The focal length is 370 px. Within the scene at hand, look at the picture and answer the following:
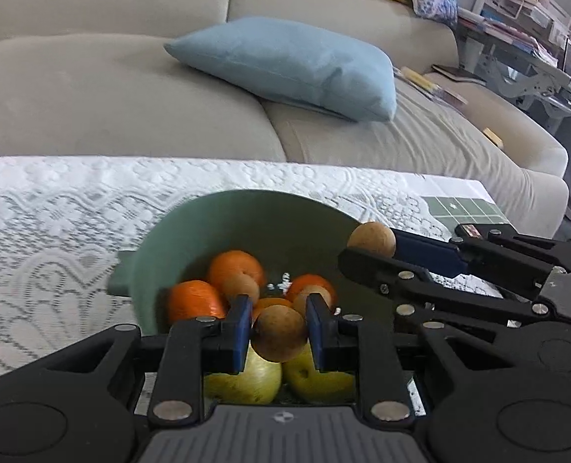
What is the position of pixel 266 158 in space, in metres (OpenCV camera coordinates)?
(-0.029, -0.110, 0.550)

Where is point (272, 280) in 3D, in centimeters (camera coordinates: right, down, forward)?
(-1.2, 4.4, 33.1)

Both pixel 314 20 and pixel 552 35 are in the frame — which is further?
pixel 552 35

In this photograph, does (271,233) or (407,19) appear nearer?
(271,233)

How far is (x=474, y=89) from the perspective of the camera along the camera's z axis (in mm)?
1149

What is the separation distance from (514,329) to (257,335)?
97 mm

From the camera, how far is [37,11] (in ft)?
2.441

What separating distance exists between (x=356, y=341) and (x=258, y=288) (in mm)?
167

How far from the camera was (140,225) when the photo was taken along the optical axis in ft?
1.133

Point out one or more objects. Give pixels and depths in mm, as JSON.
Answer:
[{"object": "green bowl", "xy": [281, 210], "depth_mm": 308}, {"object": "beige sofa", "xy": [81, 92], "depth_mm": 513}, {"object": "oranges", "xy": [192, 300], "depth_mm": 243}, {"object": "small round brown fruit", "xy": [281, 332], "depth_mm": 138}]

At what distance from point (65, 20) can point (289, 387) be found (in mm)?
1096

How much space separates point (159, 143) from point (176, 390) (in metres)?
0.463

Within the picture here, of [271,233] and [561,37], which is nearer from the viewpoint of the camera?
[271,233]

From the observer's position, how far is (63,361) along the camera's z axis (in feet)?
0.246

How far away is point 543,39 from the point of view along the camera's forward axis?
1.315 metres

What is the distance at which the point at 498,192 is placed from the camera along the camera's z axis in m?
0.791

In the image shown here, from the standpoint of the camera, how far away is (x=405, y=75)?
108.7 cm

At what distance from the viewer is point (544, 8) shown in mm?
1228
